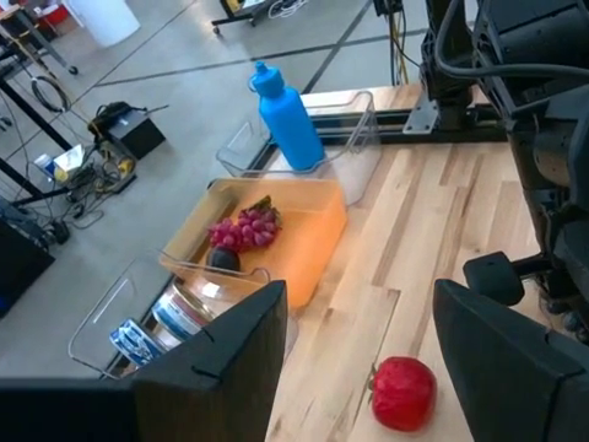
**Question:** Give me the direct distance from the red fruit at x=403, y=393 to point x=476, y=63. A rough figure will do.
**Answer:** 29 cm

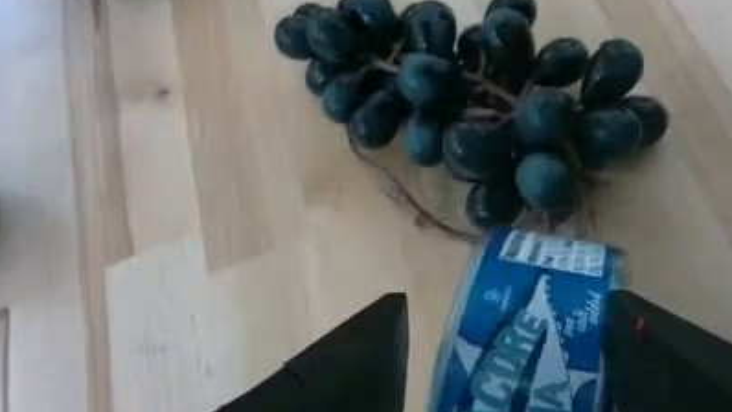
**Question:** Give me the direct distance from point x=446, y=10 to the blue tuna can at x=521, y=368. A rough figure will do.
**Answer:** 14 cm

